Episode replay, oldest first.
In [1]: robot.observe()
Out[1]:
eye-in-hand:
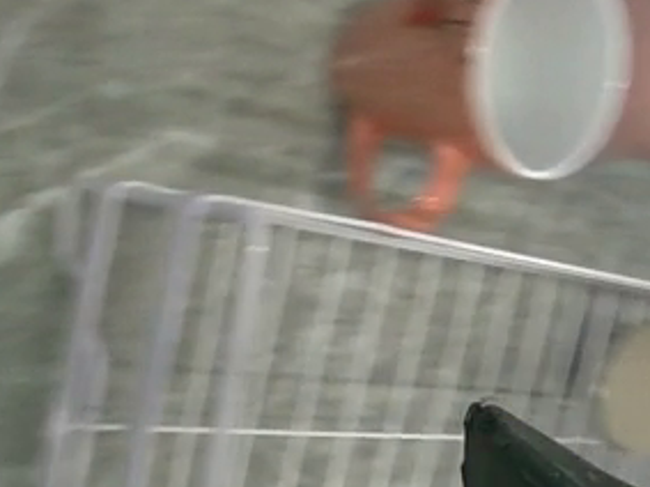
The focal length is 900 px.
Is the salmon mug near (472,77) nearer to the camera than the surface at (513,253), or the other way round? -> The salmon mug near (472,77)
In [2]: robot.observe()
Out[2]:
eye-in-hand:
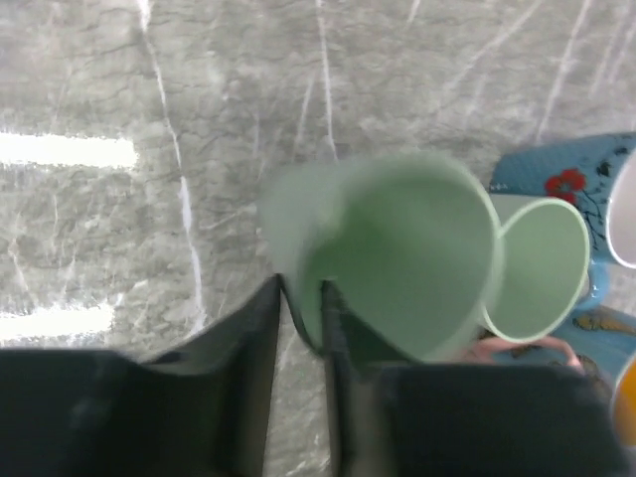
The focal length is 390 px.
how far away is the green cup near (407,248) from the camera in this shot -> About 18.5cm
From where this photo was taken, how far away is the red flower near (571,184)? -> About 23.5cm
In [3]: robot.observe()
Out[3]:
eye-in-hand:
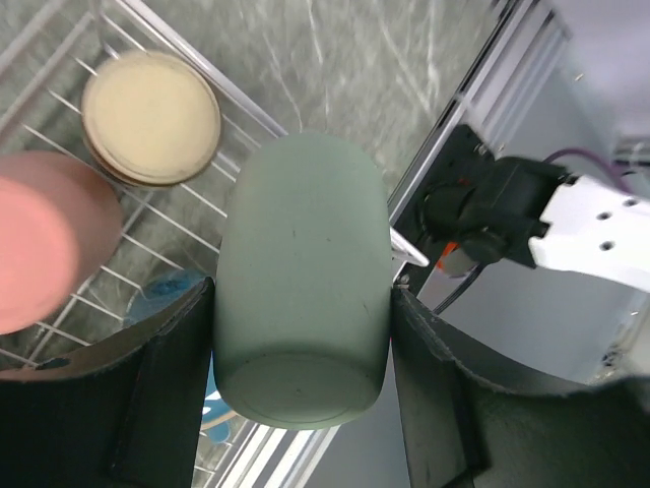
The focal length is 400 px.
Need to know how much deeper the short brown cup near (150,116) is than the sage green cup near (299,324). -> About 8.4cm
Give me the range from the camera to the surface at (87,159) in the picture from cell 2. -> About 20.8cm
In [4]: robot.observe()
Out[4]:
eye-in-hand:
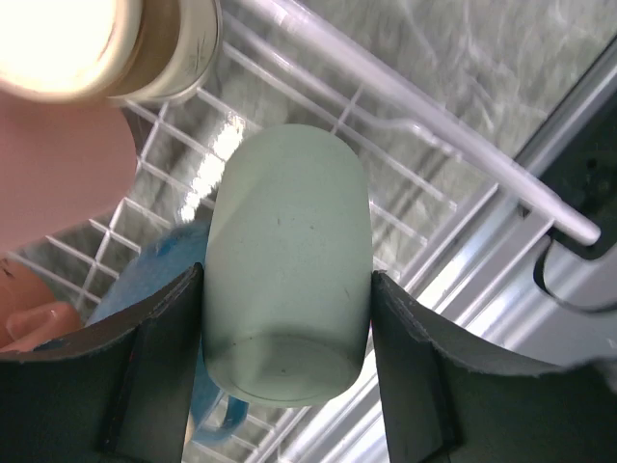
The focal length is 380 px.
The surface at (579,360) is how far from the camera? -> About 29.5cm
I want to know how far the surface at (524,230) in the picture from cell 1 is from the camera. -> About 50.3cm
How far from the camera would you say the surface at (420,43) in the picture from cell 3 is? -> About 40.9cm
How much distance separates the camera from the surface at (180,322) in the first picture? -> About 37.9cm
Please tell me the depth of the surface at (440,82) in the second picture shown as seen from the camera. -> About 27.6cm
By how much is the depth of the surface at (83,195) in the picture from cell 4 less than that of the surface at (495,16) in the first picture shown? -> 14.0cm
